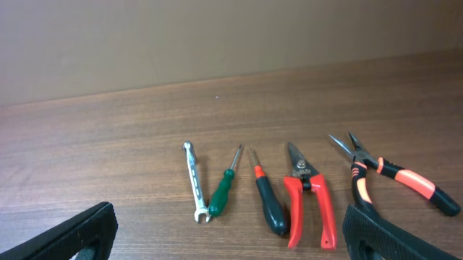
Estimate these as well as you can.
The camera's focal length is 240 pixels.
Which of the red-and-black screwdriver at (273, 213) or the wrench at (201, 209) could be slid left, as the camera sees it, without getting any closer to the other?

The wrench

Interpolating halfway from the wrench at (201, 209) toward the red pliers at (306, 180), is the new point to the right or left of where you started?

Right

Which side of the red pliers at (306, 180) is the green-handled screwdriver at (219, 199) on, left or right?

Left

